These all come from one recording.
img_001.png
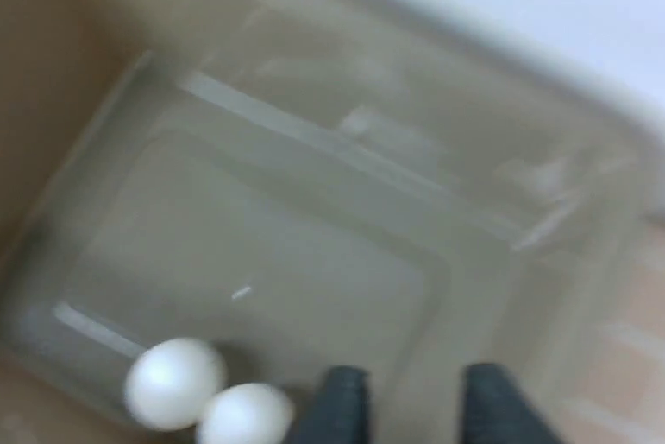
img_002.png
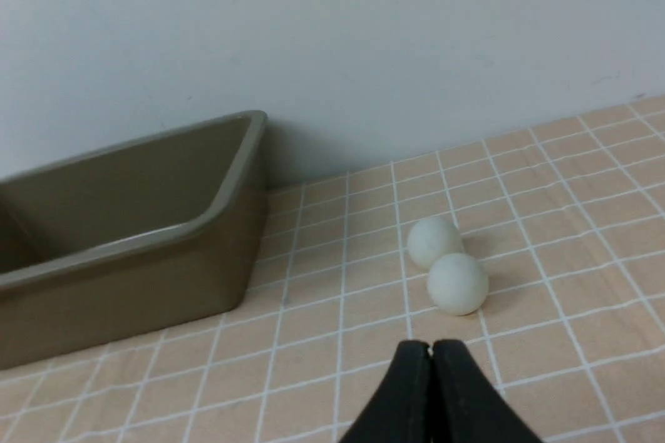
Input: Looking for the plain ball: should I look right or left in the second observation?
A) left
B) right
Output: B)
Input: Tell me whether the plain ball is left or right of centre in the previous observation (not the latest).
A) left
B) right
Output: A)
